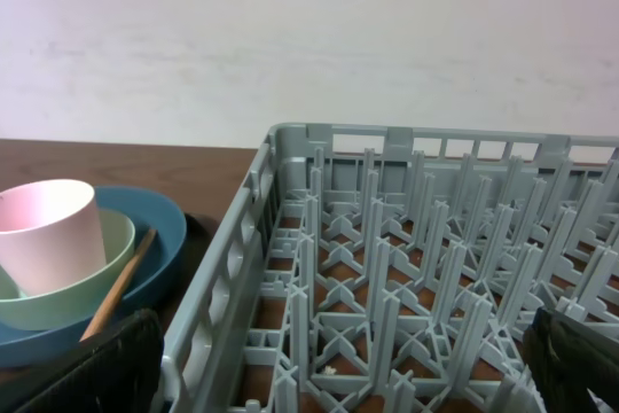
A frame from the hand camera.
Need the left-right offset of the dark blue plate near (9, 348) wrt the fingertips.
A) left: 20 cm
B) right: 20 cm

A

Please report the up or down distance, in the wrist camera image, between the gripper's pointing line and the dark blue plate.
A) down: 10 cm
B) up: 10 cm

A

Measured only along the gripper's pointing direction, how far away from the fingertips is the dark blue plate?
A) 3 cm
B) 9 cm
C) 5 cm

B

